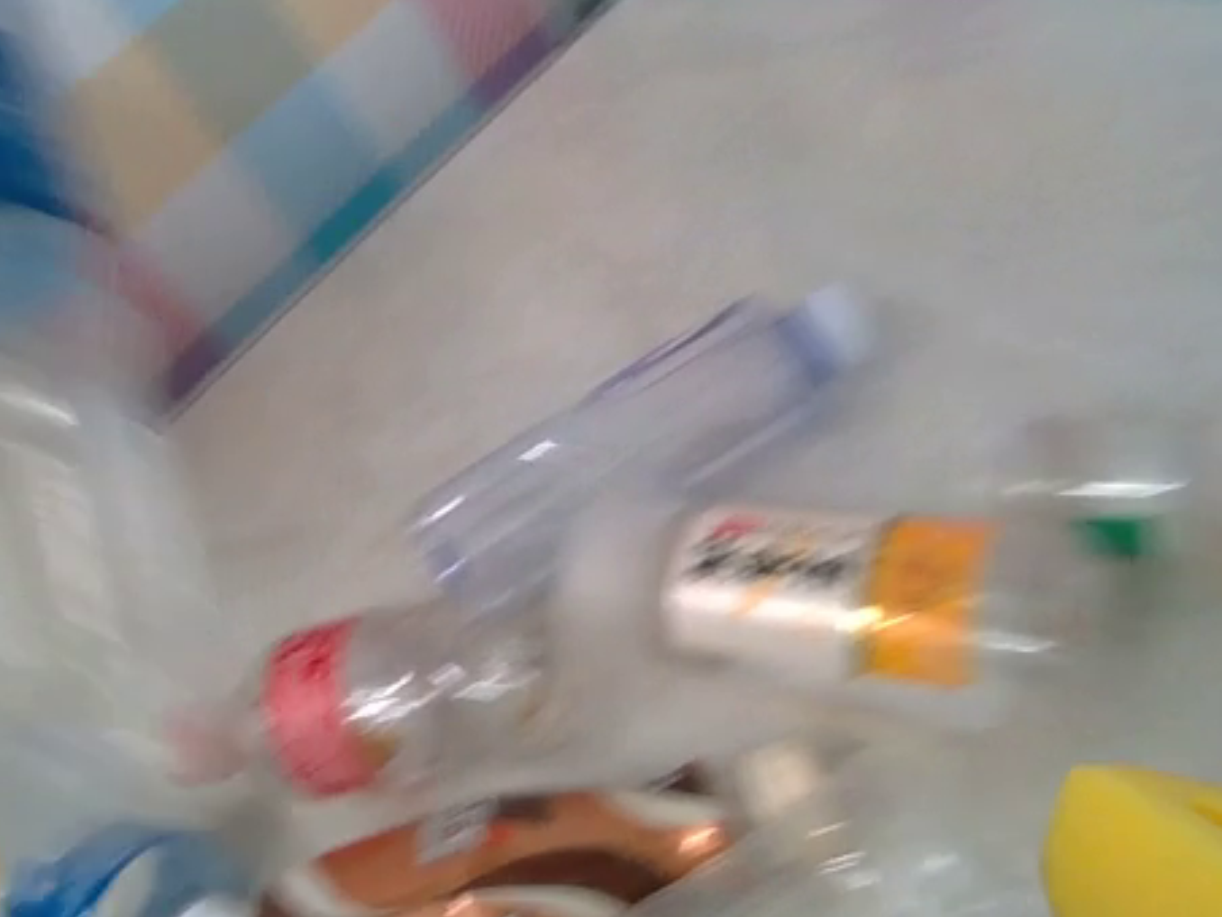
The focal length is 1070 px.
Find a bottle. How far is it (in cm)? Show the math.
Location: (715, 396)
Endpoints: (434, 572), (865, 313)
Apparent size = √((865 - 434)² + (572 - 313)²) = 503 px
True size ≈ 18.0 cm
Depth = focal length × true size / apparent size = 1070 × 18.0 / 503 = 38.3 cm
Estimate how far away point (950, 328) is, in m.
0.400
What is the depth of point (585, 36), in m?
0.720
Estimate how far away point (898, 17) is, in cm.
55.1
